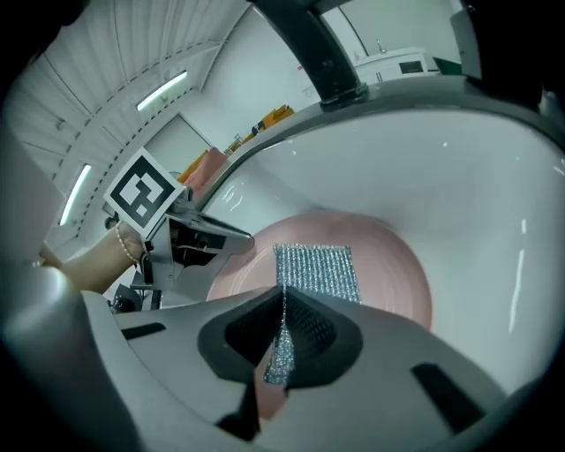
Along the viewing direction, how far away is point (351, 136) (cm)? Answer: around 11.0 cm
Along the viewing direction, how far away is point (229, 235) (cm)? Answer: around 16.7 cm
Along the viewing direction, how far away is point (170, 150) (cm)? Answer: around 286.7 cm
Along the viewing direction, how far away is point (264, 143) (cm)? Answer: around 19.8 cm
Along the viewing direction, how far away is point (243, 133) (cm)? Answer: around 366.7 cm
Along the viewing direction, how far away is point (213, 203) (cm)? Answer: around 24.9 cm
